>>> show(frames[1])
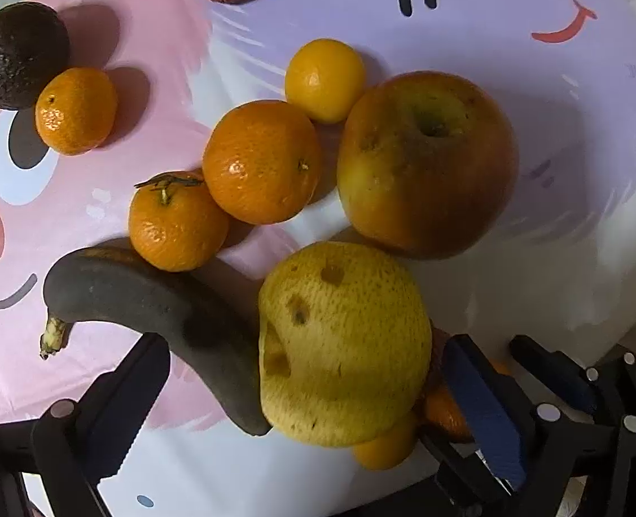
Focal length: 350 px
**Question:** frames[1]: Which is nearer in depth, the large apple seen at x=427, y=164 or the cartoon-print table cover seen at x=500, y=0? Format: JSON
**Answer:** {"value": "large apple"}

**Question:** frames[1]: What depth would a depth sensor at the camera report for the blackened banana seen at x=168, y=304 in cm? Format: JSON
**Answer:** {"value_cm": 12.4}

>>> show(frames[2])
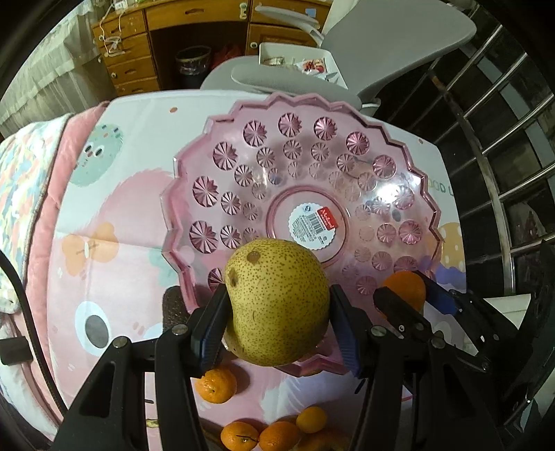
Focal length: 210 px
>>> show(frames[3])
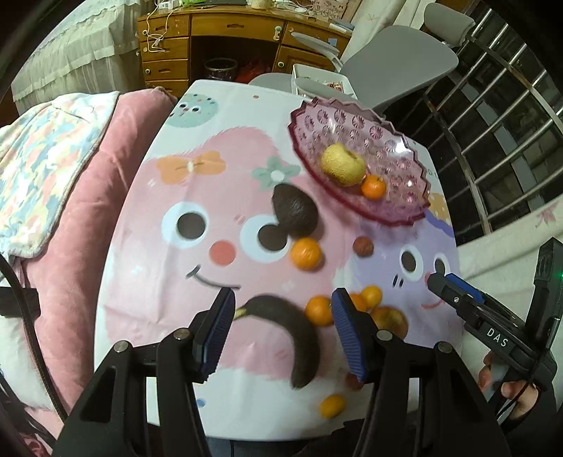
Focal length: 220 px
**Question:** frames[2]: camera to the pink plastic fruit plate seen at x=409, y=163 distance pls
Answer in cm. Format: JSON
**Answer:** {"value_cm": 20.5}

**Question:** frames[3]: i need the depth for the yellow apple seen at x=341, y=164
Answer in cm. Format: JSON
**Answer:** {"value_cm": 29.7}

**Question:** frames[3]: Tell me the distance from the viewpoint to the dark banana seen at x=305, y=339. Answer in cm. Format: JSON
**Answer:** {"value_cm": 23.2}

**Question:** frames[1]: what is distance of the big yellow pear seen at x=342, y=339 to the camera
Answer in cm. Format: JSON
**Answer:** {"value_cm": 9.6}

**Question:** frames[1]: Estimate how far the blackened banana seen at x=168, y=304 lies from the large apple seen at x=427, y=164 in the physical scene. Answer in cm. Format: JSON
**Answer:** {"value_cm": 10.4}

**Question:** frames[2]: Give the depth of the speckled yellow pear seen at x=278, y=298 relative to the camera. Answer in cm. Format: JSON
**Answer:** {"value_cm": 8.7}

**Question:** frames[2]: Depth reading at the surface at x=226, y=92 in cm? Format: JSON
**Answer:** {"value_cm": 27.7}

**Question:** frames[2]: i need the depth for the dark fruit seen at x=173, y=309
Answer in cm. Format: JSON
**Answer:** {"value_cm": 15.4}

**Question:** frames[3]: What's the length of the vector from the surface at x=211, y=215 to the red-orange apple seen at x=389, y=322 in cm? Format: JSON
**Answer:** {"value_cm": 27.3}

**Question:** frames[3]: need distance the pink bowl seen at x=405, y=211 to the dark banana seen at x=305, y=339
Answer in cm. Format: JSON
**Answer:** {"value_cm": 24.6}

